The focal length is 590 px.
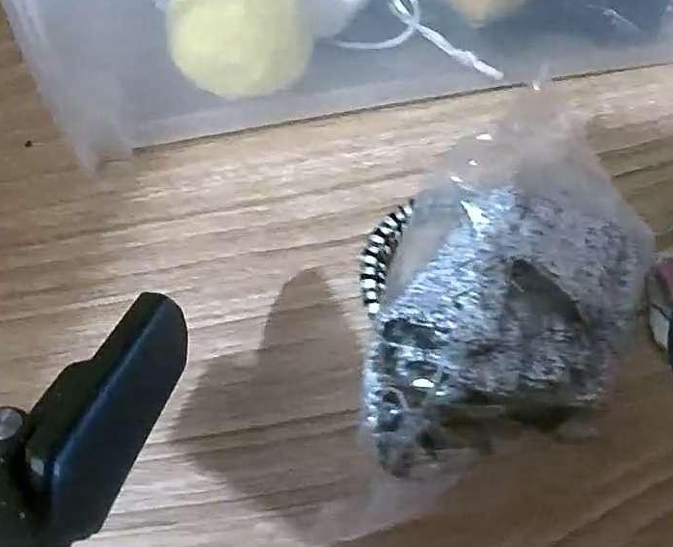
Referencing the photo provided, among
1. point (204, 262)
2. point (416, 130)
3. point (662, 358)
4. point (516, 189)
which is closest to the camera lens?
point (516, 189)

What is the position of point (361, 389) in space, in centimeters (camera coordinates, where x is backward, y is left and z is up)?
(-14.5, -0.5, -2.9)

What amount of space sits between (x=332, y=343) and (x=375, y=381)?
1.63 inches

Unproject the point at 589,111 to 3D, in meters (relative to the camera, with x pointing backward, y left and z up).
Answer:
(-0.188, -0.089, 0.055)

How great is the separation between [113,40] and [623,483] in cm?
17.2

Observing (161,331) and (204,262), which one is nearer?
(161,331)

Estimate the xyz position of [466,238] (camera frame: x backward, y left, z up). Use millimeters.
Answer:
(-115, -25, 7)

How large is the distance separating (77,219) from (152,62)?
0.186 feet

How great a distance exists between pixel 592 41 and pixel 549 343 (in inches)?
5.02

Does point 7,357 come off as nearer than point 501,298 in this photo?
No

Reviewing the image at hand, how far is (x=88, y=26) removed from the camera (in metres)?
0.137

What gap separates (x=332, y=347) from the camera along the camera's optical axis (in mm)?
151

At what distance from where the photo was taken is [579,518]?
122mm

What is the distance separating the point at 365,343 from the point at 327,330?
0.034 ft

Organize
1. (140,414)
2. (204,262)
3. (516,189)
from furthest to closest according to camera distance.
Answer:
(204,262)
(516,189)
(140,414)

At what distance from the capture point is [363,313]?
0.156 meters

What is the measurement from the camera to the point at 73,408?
8.0 centimetres

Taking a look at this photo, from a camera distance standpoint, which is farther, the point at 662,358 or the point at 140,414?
the point at 662,358

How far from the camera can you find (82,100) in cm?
16.0

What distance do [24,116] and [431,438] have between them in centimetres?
18.8

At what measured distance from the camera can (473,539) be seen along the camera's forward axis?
12.3 centimetres

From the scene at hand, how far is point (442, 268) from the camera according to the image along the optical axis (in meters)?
0.115

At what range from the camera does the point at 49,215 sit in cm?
17.7
